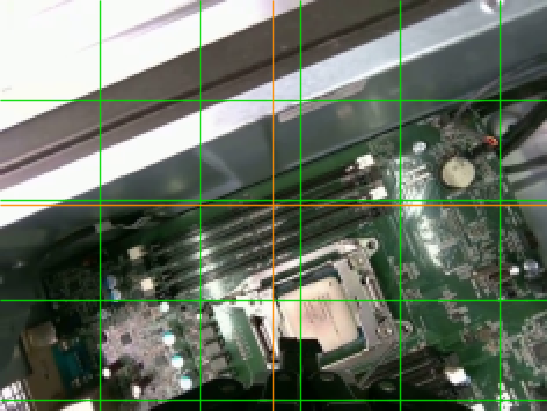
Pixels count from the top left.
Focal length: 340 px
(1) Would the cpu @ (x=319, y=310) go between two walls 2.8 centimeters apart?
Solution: no
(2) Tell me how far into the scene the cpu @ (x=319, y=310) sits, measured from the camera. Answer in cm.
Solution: 20.6
